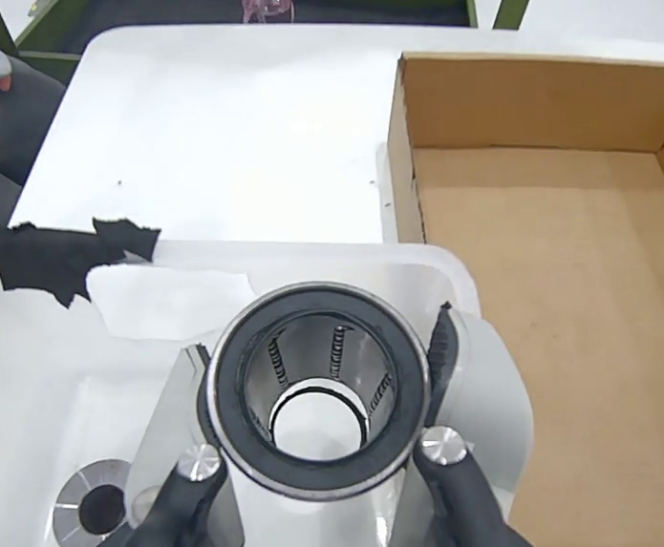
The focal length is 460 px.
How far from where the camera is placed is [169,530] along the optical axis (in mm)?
70

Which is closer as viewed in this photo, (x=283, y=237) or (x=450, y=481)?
(x=450, y=481)

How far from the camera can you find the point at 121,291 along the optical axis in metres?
0.19

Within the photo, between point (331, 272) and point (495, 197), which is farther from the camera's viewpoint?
point (495, 197)

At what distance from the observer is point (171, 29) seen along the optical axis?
452 mm

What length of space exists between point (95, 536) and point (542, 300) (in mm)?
257

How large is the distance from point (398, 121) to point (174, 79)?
219 mm

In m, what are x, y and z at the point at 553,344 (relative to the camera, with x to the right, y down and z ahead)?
(0.126, 0.040, 0.255)

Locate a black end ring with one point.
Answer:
(411,416)

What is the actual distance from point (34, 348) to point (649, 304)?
0.34 m

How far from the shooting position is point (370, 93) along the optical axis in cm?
39.5

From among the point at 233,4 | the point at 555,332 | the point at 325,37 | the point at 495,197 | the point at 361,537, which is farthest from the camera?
the point at 233,4

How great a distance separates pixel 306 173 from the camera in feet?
1.12

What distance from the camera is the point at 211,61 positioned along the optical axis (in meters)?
0.42

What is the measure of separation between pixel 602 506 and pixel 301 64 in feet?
1.29

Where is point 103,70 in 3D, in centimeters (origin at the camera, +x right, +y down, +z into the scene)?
(-19.7, -17.3, 41.6)

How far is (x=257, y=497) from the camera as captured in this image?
20.8 cm

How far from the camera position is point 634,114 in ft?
1.07
